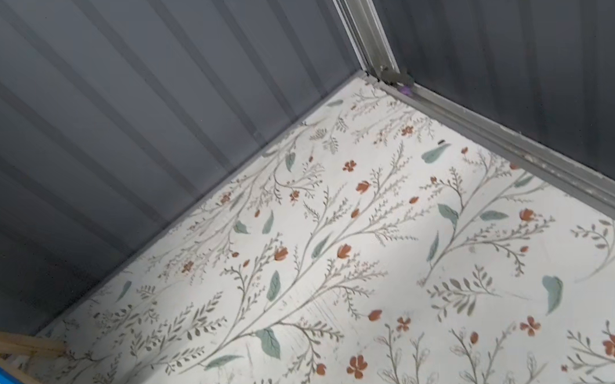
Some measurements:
Estimate the camera's range to the spot at (161, 323). Use inches. Roughly is fine. approx. 18 in
Say the depth of the spot at (300, 217). Use inches. Roughly is fine. approx. 18 in
Estimate the camera's range to the spot at (447, 134). Use inches. Roughly is fine. approx. 16 in
What is the distance between the camera and the spot at (427, 70)? Use inches. Roughly is fine. approx. 19 in
Tell me the distance between the camera and the spot at (240, 136). Use inches. Roughly is fine. approx. 22 in
What distance separates the spot at (96, 354) from the camera? Use inches. Roughly is fine. approx. 19 in
Camera-to-spot at (509, 275) range? Use inches. Roughly is fine. approx. 11 in
